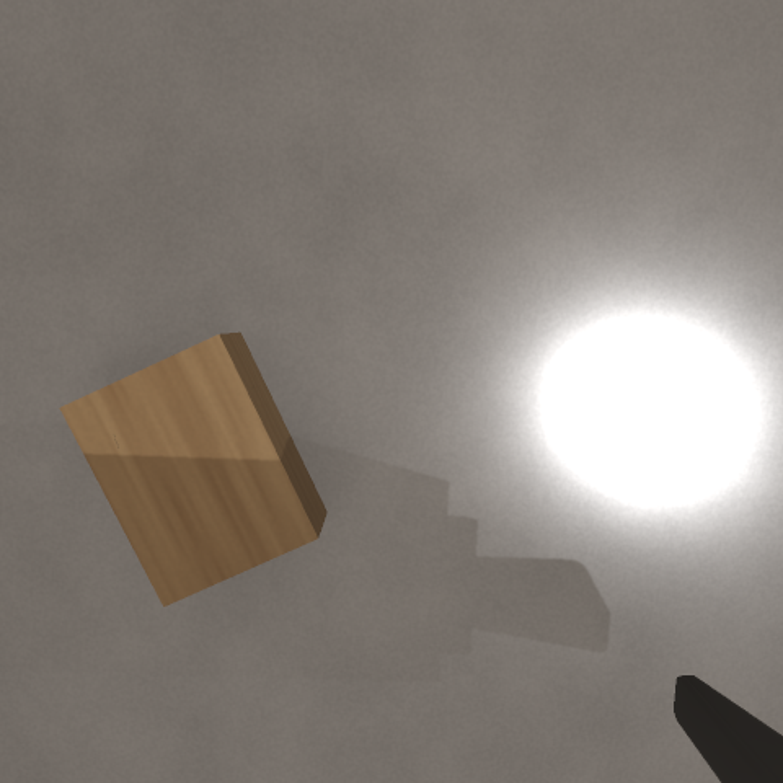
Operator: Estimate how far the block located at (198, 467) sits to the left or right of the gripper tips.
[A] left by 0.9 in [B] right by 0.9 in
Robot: A
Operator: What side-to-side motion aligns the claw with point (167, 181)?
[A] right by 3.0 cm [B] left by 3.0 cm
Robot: B
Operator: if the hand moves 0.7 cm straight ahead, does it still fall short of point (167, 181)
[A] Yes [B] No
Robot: A
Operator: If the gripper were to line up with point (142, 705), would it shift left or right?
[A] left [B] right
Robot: A
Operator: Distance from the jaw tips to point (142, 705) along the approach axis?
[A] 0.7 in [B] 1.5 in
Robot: A
